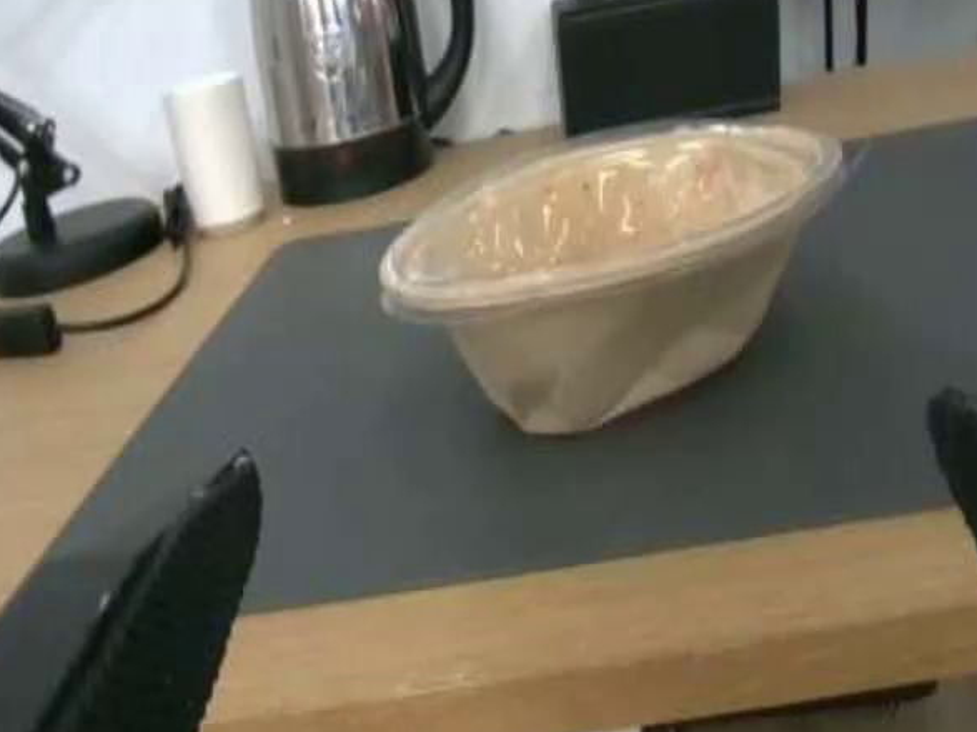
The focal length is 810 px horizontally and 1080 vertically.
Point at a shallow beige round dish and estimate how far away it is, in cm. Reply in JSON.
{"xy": [598, 275], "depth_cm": 27.9}
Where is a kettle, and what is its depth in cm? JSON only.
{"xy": [353, 100], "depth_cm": 71.1}
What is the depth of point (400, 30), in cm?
73.2
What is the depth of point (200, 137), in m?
0.69
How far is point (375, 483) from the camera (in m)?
0.34
